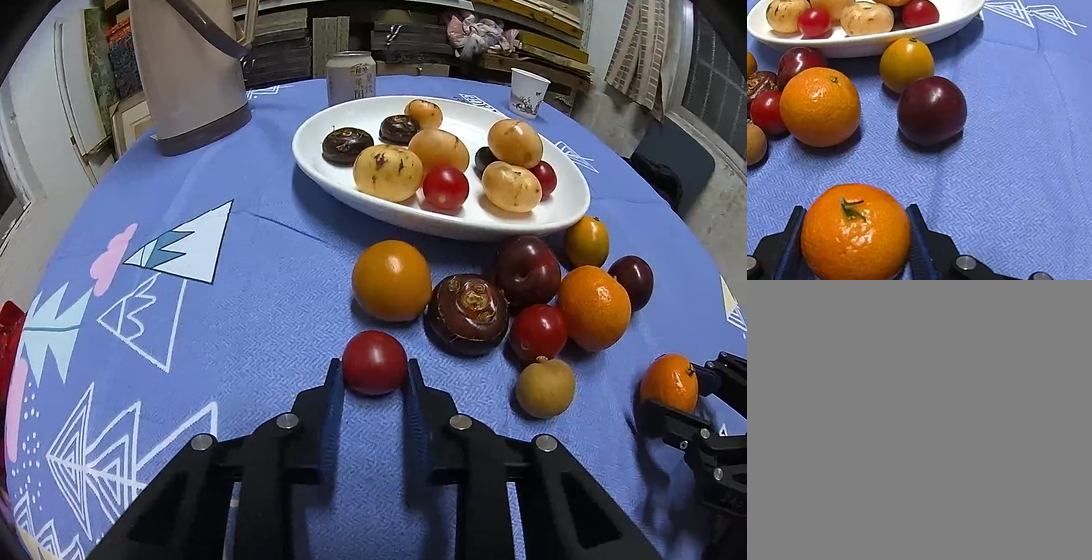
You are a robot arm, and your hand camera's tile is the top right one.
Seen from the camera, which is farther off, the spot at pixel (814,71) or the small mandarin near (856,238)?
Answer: the spot at pixel (814,71)
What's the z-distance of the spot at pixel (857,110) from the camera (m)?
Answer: approximately 0.144m
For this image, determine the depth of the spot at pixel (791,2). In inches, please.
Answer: approximately 8.3in
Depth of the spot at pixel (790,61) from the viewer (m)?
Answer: approximately 0.159m
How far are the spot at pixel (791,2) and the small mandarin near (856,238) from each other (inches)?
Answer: approximately 9.1in
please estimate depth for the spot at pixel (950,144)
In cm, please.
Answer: approximately 15.9cm
